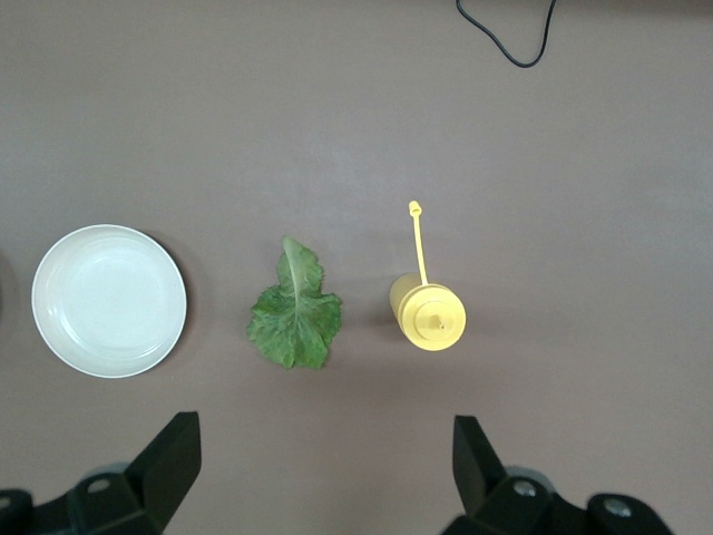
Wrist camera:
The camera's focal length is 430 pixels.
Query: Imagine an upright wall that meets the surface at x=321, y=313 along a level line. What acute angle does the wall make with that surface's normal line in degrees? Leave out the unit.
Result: 21
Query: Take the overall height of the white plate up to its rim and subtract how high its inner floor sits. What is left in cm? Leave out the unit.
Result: 1.7
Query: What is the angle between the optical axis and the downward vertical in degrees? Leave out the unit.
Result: 4
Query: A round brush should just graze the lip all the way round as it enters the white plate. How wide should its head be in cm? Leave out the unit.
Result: 18.5
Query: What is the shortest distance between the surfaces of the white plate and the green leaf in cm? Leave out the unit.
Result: 8.0
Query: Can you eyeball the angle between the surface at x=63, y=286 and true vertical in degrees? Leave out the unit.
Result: 71
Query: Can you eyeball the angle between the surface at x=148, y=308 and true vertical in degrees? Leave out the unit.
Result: 89
